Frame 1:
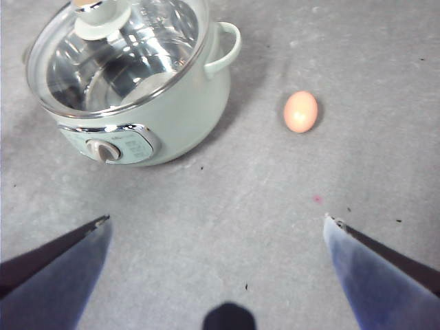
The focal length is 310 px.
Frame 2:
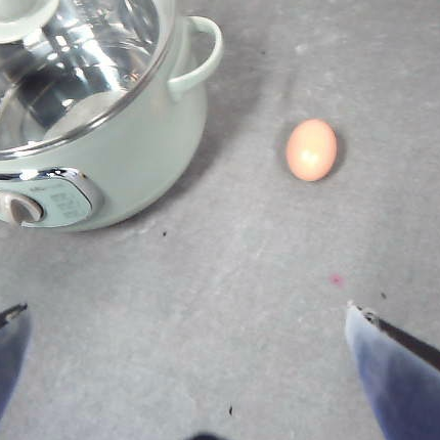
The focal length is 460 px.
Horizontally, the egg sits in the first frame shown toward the right.
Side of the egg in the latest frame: right.
